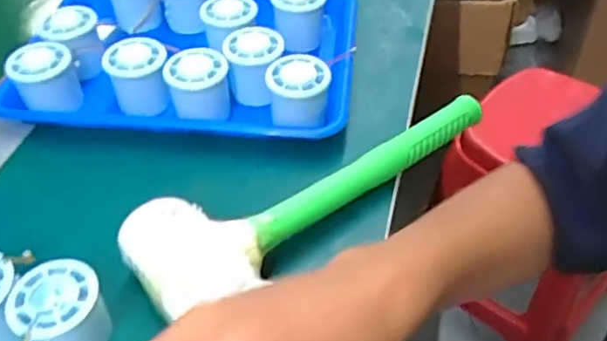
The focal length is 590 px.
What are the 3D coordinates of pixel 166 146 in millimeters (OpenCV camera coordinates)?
(-127, -22, 549)

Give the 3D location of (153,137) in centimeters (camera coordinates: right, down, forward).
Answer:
(-13.9, -3.1, 54.9)

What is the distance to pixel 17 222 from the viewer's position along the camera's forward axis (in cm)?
57.0

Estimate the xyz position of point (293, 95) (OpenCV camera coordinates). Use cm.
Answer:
(-0.9, -6.5, 51.5)

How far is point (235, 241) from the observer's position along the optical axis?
421 mm

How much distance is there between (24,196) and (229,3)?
0.275 m

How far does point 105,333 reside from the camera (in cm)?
41.1

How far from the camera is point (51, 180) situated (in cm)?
56.8

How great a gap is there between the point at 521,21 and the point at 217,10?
1398 mm

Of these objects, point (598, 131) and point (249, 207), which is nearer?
point (598, 131)

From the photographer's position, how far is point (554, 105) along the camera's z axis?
107.0 cm

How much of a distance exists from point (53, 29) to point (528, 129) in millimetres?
803

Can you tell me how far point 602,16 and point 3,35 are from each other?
1.320 m

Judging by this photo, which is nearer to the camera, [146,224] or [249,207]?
[146,224]

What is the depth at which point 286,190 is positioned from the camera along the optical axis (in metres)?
0.581

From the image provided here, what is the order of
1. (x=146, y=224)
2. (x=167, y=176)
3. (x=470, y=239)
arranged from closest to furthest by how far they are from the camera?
(x=470, y=239), (x=146, y=224), (x=167, y=176)

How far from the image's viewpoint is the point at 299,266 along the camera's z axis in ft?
1.519

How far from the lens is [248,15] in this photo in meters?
0.593

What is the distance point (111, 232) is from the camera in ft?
1.891

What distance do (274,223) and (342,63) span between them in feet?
0.685

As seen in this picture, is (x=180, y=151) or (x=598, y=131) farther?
(x=180, y=151)

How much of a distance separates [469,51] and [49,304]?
108.8 cm

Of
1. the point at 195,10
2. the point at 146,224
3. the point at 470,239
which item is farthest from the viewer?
the point at 195,10
